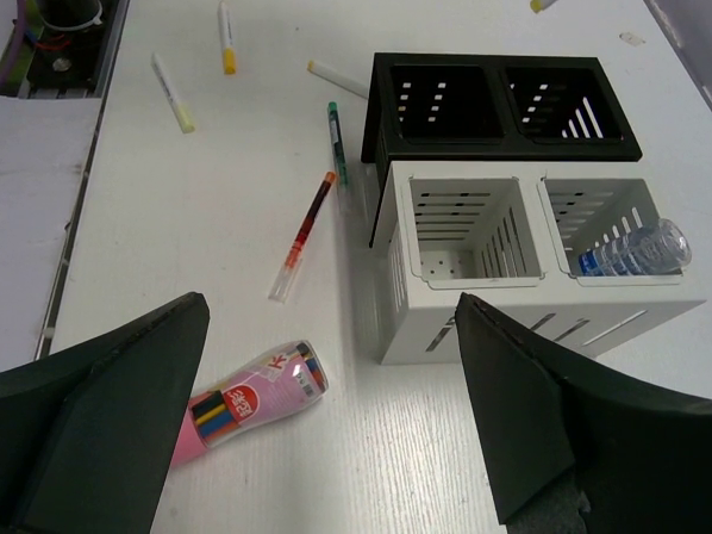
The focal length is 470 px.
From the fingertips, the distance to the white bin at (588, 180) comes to 25cm.
